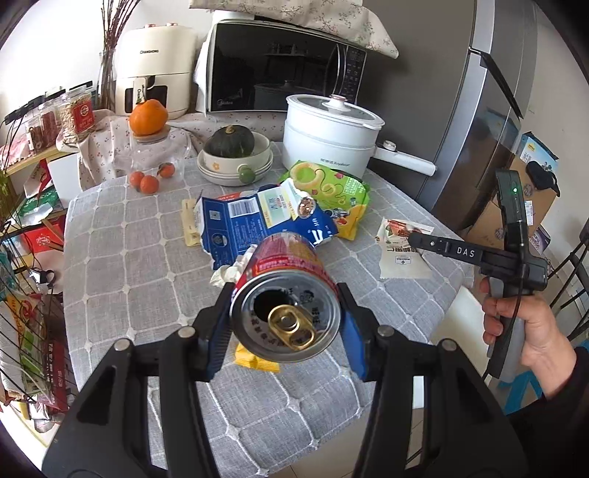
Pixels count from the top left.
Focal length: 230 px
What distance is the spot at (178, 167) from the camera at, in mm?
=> Close to 473 millimeters.
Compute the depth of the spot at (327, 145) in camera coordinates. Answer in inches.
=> The camera is 17 inches from the spot at (327, 145).
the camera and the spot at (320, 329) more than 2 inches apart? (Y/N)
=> Y
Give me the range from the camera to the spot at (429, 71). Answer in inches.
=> I'd say 18 inches.
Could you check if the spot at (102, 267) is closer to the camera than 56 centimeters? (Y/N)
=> Y
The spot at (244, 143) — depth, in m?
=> Roughly 0.44 meters.
